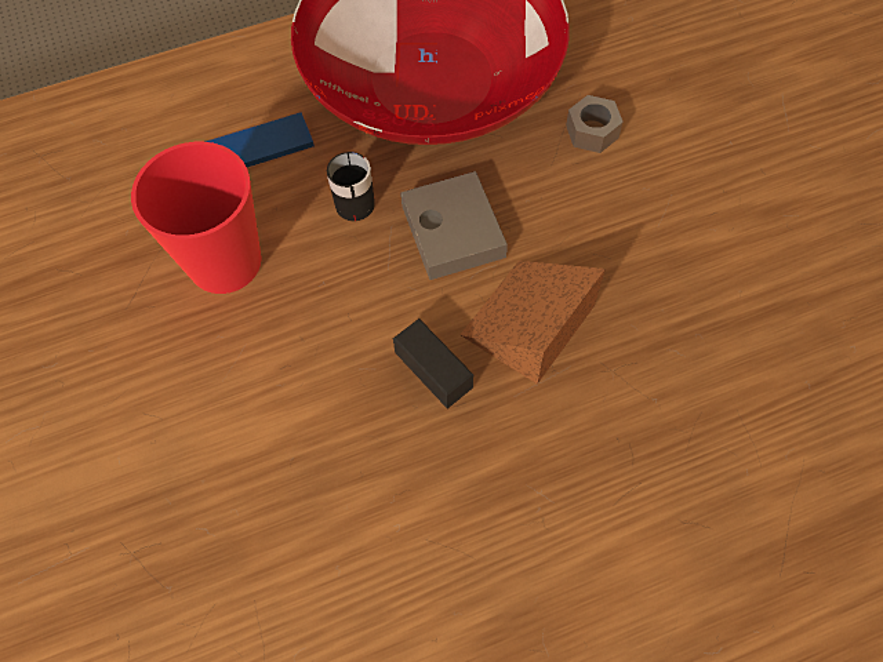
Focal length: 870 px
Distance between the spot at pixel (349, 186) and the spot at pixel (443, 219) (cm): 7
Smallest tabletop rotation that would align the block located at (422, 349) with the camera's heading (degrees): 38
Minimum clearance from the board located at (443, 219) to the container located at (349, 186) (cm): 2
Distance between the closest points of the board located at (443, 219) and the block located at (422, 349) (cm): 5
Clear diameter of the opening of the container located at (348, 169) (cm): 3
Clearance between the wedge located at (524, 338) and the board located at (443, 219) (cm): 1
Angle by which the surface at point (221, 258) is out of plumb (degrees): 7
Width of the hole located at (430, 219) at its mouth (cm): 2
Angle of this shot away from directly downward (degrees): 27
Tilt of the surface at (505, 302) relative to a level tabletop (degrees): 38
